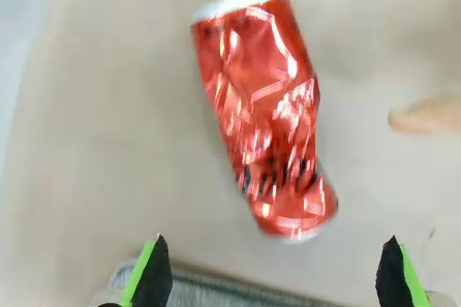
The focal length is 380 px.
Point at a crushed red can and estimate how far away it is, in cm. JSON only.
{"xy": [256, 71], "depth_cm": 17.6}
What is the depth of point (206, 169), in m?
0.24
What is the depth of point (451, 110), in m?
0.16
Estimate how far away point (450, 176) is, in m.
0.26
